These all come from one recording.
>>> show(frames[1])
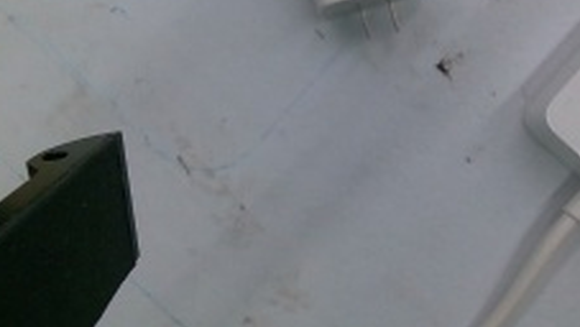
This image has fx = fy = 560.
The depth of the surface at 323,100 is twenty-five centimetres.
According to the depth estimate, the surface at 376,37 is twenty-five centimetres from the camera.
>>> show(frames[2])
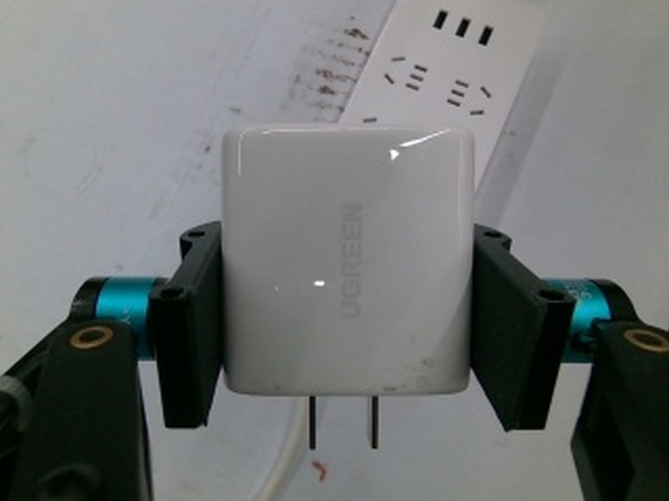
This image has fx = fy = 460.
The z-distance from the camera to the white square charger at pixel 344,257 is eight centimetres.
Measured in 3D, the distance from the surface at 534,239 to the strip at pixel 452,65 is eleven centimetres.
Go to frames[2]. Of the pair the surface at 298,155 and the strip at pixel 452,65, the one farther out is the strip at pixel 452,65.
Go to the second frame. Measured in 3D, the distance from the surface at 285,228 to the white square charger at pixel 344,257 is one centimetre.
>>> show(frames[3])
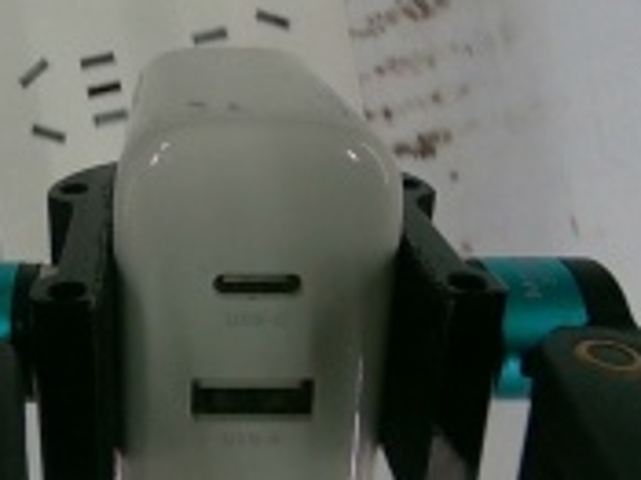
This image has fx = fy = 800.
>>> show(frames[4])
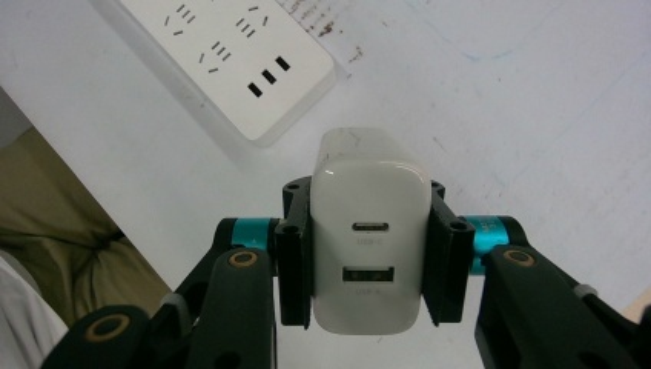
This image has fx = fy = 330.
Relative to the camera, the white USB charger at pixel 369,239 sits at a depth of nine centimetres.
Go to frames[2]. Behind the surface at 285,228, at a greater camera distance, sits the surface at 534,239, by twenty centimetres.
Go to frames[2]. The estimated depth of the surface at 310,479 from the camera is twenty-five centimetres.
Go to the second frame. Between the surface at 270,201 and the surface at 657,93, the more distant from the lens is the surface at 657,93.
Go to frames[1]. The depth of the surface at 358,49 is twenty-five centimetres.
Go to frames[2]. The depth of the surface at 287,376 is nine centimetres.
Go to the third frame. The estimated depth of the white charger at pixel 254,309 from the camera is nine centimetres.
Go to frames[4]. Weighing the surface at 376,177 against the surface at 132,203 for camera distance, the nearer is the surface at 376,177.
